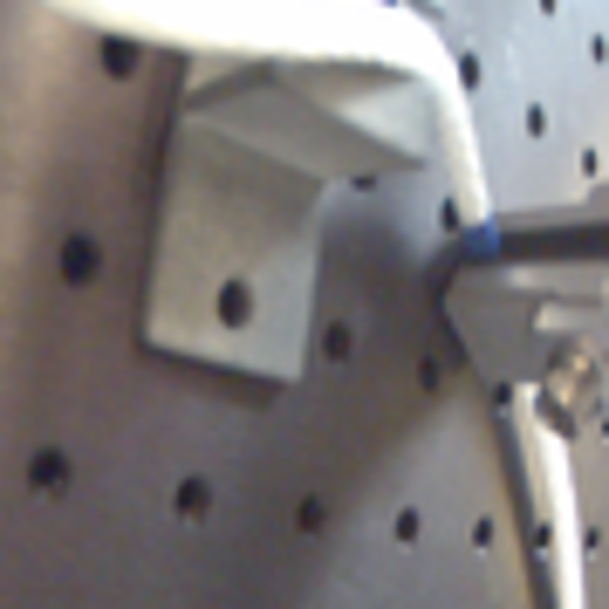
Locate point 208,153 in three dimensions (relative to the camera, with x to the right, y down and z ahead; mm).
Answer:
(-15, -18, 111)

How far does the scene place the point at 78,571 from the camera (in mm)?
105

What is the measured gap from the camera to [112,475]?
0.11 metres

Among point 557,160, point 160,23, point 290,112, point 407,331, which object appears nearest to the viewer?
point 160,23

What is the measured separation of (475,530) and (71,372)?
3.99 inches

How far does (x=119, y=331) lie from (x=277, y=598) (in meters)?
0.05

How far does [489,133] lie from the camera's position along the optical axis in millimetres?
154

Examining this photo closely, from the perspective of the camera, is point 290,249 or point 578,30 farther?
point 578,30

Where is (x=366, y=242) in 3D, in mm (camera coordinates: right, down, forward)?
(12, -9, 135)

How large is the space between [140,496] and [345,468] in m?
0.04

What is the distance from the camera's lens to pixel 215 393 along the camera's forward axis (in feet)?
0.39

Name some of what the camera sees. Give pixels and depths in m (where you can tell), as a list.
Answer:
- bracket (263, 208): 0.117 m
- cable (400, 37)

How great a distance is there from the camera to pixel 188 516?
119 millimetres

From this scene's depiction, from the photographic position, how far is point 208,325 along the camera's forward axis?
11.2 cm

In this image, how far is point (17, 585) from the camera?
0.10 m

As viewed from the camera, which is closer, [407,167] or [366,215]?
[407,167]

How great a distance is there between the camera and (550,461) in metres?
0.17

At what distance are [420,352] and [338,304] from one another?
0.02 metres
